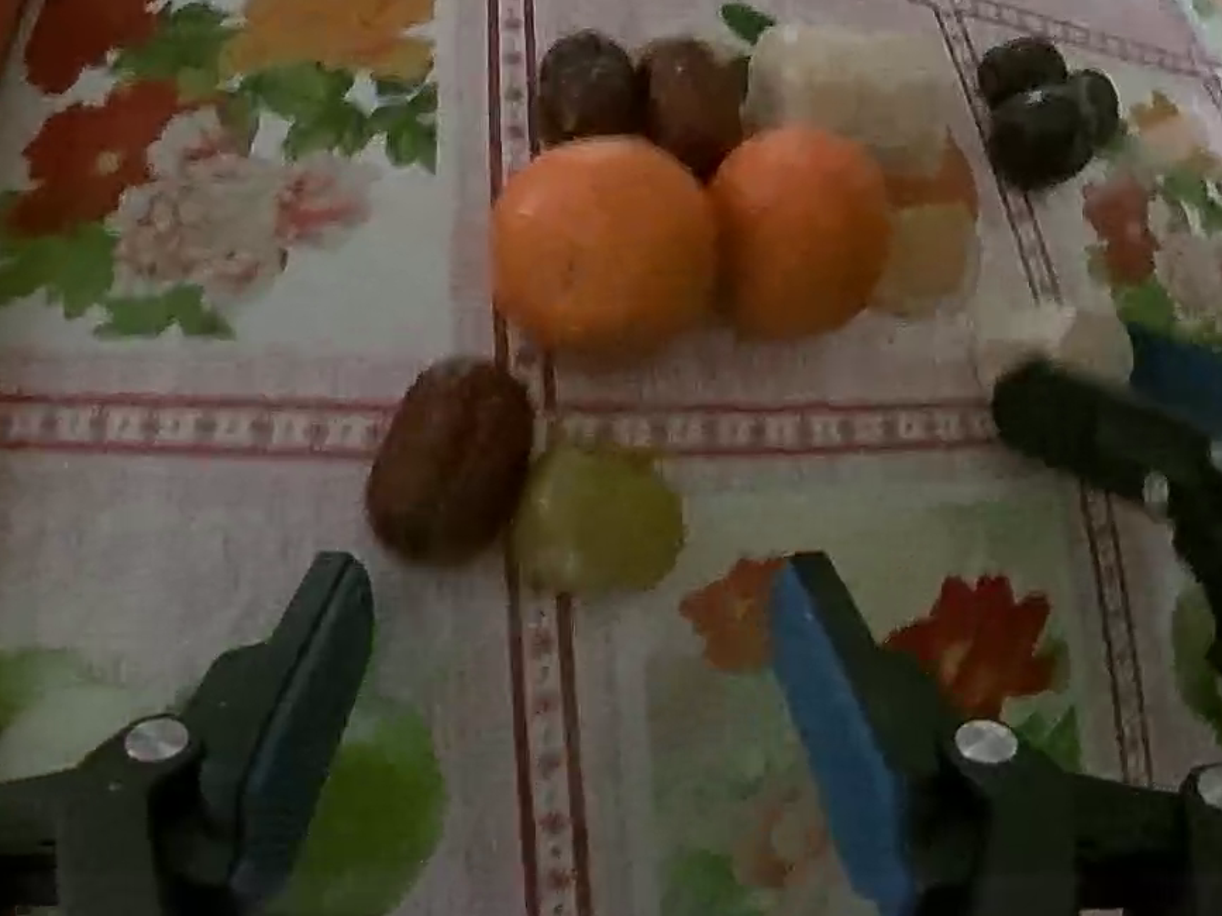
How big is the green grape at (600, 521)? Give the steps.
Actual span ≈ 2.2 cm
Edge pixels: (594, 594), (608, 445)
Apparent span = √((608 - 594)² + (594 - 445)²) = 150 px
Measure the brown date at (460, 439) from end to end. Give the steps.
Actual span ≈ 3.0 cm
Edge pixels: (417, 560), (489, 362)
Apparent span = √((489 - 417)² + (560 - 362)²) = 211 px
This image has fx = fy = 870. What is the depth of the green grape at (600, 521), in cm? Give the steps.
Distance = focal length × actual span / apparent span = 870 × 2.2 / 150 = 12.8 cm
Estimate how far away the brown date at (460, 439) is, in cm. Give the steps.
Distance = focal length × actual span / apparent span = 870 × 3.0 / 211 = 12.4 cm
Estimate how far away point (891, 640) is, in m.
0.139
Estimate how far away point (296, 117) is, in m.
0.155
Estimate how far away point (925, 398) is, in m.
0.159
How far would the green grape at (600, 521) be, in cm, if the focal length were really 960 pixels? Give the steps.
Distance = focal length × actual span / apparent span = 960 × 2.2 / 150 = 14.1 cm
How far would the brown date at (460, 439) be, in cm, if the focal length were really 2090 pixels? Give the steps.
Distance = focal length × actual span / apparent span = 2090 × 3.0 / 211 = 29.7 cm
